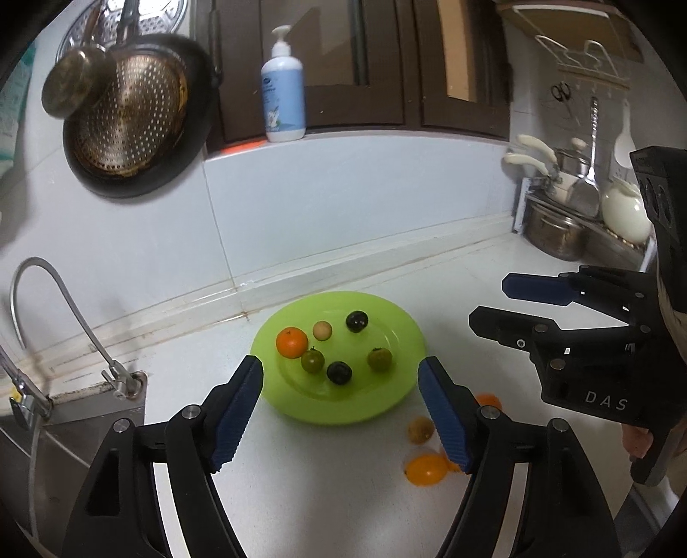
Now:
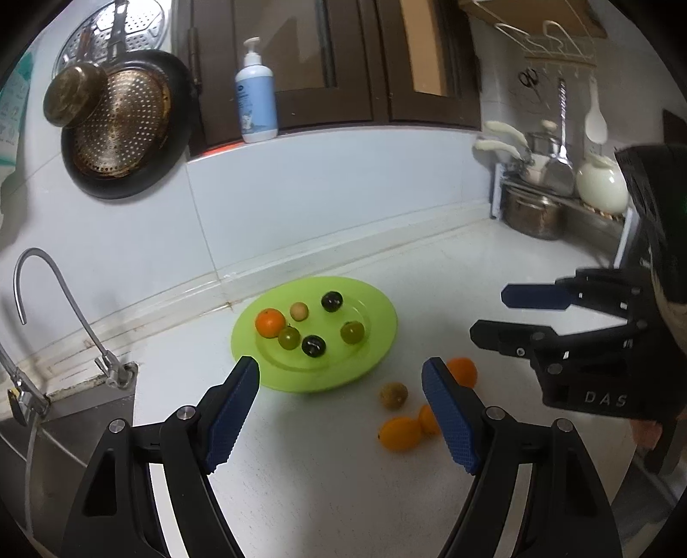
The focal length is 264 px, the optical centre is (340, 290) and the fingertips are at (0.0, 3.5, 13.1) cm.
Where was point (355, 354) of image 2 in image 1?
[382, 384]
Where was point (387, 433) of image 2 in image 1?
[413, 467]
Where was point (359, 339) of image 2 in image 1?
[386, 368]
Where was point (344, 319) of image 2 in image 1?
[371, 344]
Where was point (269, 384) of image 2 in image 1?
[290, 412]
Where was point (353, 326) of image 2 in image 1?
[381, 354]
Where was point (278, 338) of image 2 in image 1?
[300, 360]
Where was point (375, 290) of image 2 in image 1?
[402, 312]
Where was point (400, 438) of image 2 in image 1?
[425, 473]
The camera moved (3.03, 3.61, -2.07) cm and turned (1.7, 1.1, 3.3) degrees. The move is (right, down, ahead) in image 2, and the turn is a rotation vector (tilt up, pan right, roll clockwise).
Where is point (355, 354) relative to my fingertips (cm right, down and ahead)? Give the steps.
Same point in image 1: (382, 384)
Lens distortion: too large to triangulate
Depth by eye: about 30.3 cm
Right of the camera: about 1.8 cm
Down from the camera: about 7.5 cm
Offset = (right, down, depth) - fingertips = (1.8, 7.5, 30.3) - (0.0, 3.5, 13.1) = (1.8, 4.0, 17.2) cm
Is that point where the fingertips would close? no
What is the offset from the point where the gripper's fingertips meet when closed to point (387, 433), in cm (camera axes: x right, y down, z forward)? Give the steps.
Same point in image 1: (413, 467)
Lens distortion: too large to triangulate
Depth by eye: about 20.0 cm
Right of the camera: about 4.1 cm
Down from the camera: about 12.2 cm
Offset = (right, down, depth) - fingertips = (4.1, 12.2, 20.0) - (0.0, 3.5, 13.1) = (4.1, 8.7, 6.9) cm
Is that point where the fingertips would close? no
